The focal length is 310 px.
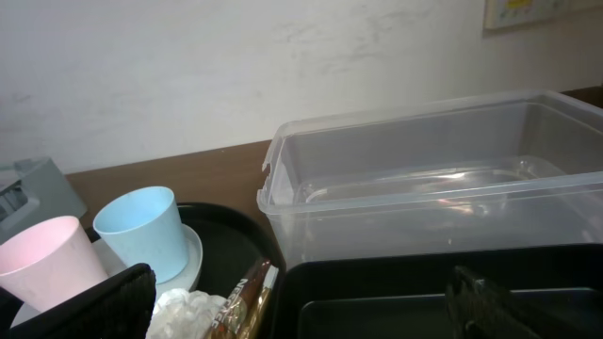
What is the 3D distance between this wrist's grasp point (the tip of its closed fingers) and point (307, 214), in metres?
0.160

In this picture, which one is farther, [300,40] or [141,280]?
[300,40]

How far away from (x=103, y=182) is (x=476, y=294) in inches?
26.82

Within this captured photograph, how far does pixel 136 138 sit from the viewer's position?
2.086 ft

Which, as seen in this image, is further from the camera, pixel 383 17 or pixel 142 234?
pixel 383 17

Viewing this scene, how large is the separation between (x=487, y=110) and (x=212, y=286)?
379mm

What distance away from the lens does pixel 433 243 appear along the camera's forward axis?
0.913 feet

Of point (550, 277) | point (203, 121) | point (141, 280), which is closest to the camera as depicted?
point (141, 280)

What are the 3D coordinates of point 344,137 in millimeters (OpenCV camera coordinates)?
(59, -40, 398)

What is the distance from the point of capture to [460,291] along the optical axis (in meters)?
0.087

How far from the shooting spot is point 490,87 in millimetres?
588

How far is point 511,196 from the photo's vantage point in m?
0.221

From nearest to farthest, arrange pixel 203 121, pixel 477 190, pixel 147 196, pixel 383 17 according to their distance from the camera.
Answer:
pixel 477 190 < pixel 147 196 < pixel 383 17 < pixel 203 121

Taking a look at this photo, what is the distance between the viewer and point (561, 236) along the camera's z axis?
0.289 meters

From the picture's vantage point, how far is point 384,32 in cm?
54.0

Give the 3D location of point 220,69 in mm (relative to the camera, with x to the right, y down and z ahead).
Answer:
(-147, -185, 568)

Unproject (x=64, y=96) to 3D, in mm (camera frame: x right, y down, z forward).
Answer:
(-458, -141, 592)

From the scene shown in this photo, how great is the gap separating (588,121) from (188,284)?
420 millimetres

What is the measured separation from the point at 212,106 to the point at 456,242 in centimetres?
49.0

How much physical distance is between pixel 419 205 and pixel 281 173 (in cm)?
15.0

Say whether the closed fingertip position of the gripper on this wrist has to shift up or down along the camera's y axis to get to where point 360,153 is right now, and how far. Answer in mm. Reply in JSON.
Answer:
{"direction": "up", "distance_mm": 56}

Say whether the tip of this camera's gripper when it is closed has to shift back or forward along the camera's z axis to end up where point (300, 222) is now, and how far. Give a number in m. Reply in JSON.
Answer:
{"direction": "forward", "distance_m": 0.171}

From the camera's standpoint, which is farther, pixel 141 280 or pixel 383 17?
pixel 383 17

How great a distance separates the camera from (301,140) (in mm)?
398

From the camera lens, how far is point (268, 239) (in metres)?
0.336

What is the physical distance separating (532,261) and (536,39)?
497 millimetres

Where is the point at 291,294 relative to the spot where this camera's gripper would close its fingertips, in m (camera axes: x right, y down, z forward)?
(-0.006, 0.074, 0.170)
